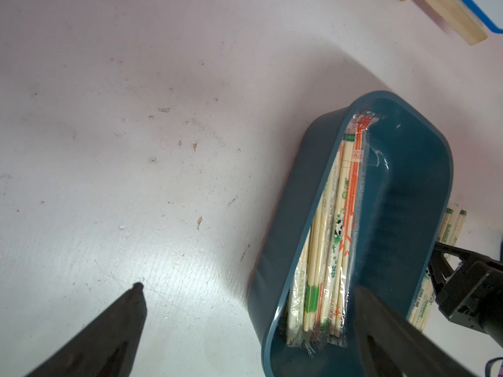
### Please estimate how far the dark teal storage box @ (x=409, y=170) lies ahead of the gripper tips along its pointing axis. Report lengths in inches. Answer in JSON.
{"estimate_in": 6.7}

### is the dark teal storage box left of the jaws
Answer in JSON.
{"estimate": false}

